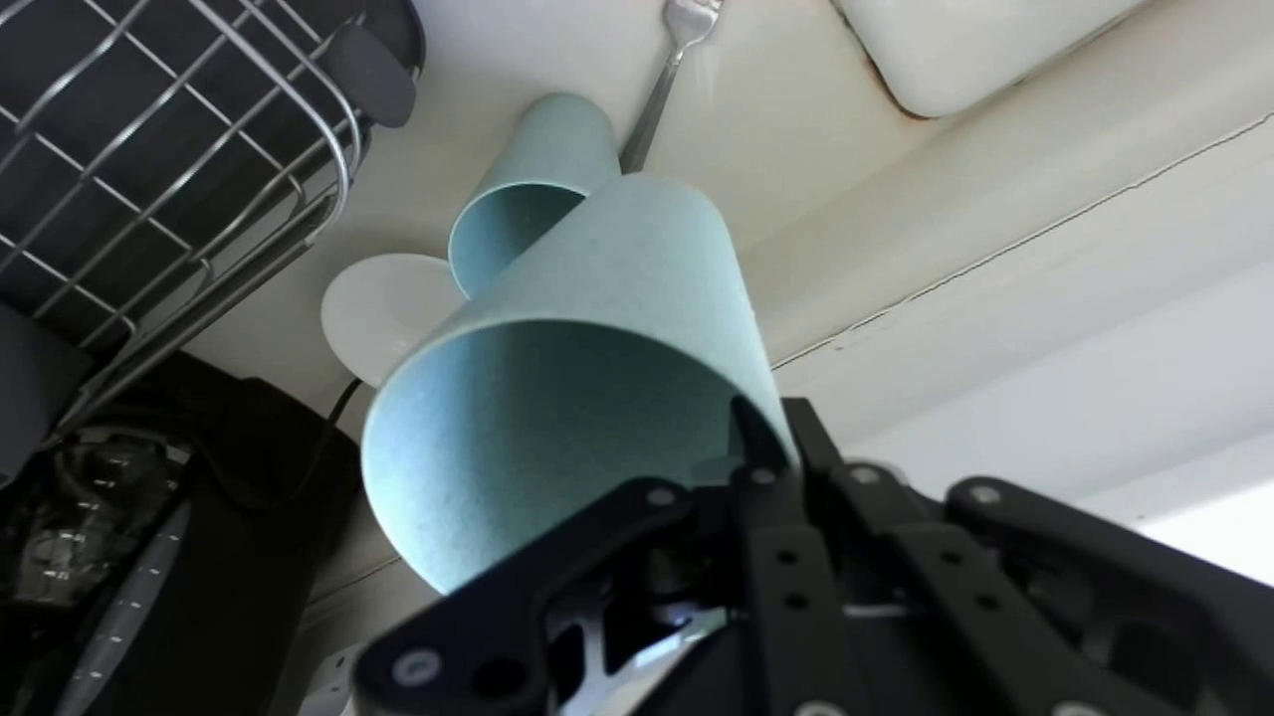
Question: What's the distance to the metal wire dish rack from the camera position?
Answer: 15.8 inches

